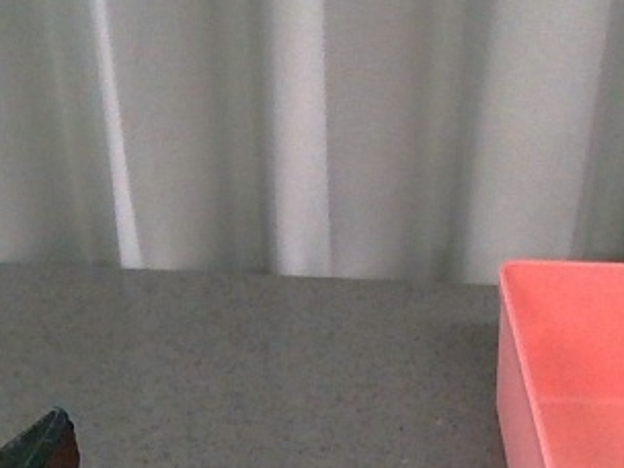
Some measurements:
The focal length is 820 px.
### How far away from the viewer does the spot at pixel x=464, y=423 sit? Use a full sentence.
The camera's distance to the spot at pixel x=464, y=423 comes out to 532 mm.

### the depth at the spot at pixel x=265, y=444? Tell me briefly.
The spot at pixel x=265, y=444 sits 518 mm from the camera.

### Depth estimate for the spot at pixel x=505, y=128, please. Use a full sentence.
The distance from the camera to the spot at pixel x=505, y=128 is 635 mm.

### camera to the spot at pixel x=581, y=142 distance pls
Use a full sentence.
From where the picture was taken, the spot at pixel x=581, y=142 is about 625 mm away.

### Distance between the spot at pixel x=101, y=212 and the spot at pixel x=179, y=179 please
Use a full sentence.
The actual distance between the spot at pixel x=101, y=212 and the spot at pixel x=179, y=179 is close to 95 mm.

